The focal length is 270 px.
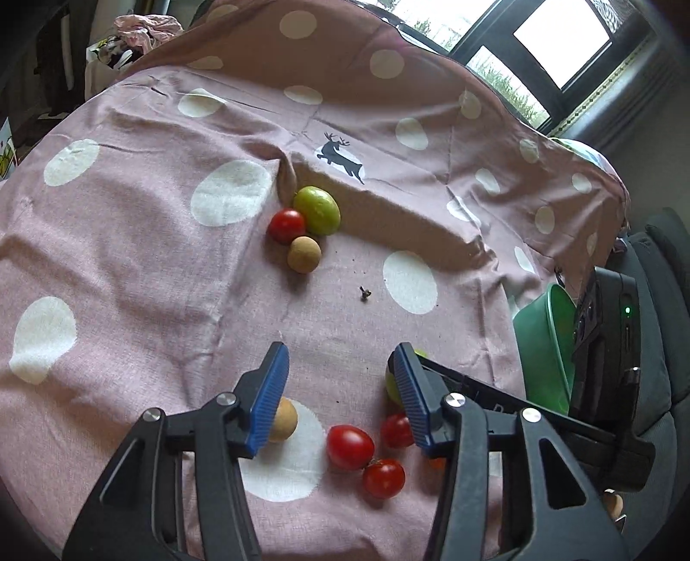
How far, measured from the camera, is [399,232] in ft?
0.86

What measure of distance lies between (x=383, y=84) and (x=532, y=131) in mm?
415

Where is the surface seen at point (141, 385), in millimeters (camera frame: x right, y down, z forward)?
(-101, 51, 95)

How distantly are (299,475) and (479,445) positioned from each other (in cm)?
11.9

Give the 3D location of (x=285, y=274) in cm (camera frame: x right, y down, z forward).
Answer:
(-4.5, -0.6, 19.5)

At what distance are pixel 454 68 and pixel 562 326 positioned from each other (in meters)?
0.53

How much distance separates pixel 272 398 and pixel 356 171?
0.930ft

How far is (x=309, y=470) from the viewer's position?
13.1 centimetres

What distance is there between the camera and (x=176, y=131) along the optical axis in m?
0.19

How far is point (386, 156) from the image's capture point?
0.36m

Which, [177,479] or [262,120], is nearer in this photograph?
[177,479]

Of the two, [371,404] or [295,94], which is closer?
[371,404]

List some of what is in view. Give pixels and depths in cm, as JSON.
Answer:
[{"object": "small dark stem scrap", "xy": [367, 294], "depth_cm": 21.6}, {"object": "brown round fruit", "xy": [285, 421], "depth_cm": 12.6}, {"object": "red tomato", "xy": [287, 226], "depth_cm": 19.3}, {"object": "green plastic bowl", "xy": [544, 345], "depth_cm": 20.2}, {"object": "pink dotted cloth", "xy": [130, 259], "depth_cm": 13.6}, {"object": "green fruit", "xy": [317, 209], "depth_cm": 20.7}]

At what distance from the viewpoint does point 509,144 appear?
1.533 ft

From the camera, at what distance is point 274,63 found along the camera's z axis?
13.22 inches

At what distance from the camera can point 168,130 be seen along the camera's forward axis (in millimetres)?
190

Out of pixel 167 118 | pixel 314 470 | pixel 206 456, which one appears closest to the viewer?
pixel 206 456

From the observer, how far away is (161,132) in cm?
18.7
